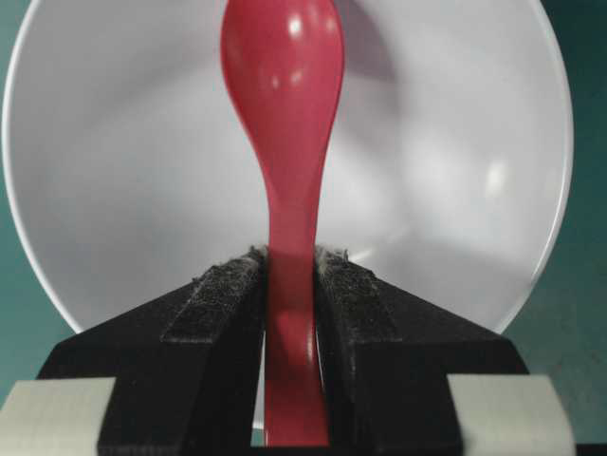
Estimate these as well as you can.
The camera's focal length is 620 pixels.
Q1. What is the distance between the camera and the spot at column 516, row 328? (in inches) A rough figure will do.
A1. 9

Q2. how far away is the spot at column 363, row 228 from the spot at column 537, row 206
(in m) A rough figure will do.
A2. 0.07

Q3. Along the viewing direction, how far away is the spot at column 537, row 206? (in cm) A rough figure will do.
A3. 16

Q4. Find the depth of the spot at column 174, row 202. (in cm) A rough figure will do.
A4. 22

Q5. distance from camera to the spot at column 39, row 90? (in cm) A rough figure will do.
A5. 18

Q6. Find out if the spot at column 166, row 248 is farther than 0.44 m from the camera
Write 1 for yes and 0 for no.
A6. 0

